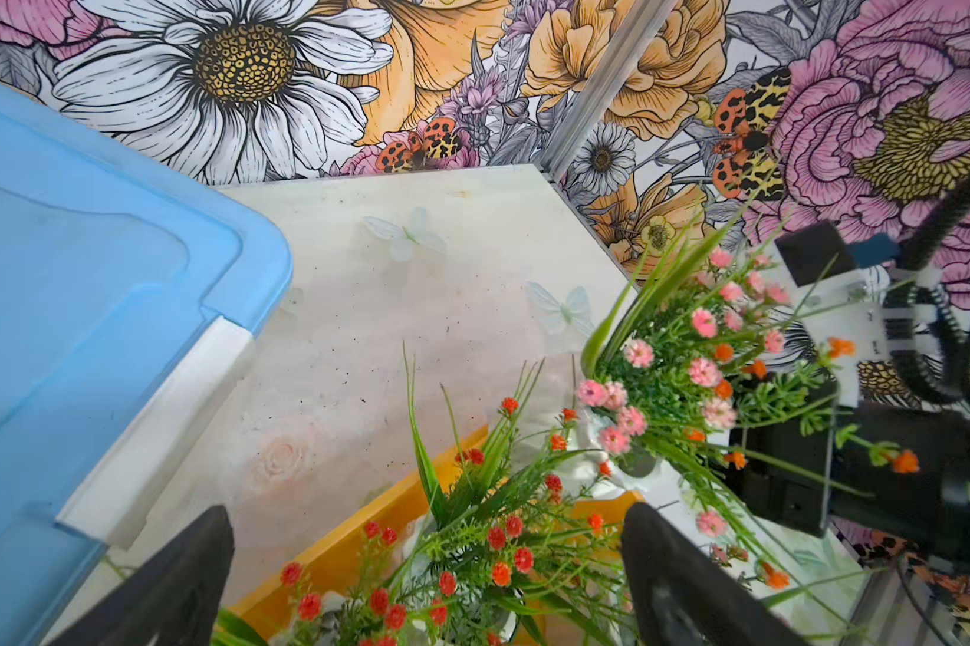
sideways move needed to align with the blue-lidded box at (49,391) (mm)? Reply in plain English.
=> The left-right offset of the blue-lidded box at (49,391) with respect to the end effector is 158 millimetres to the left.
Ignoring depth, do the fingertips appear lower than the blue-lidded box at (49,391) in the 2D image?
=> Yes.
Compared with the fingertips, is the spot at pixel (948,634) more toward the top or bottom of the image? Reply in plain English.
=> The spot at pixel (948,634) is nearer the bottom of the image than the fingertips.
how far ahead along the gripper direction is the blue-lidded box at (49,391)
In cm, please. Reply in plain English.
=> Measured along the approach axis, the fingertips are short of the blue-lidded box at (49,391) by 6.9 centimetres.
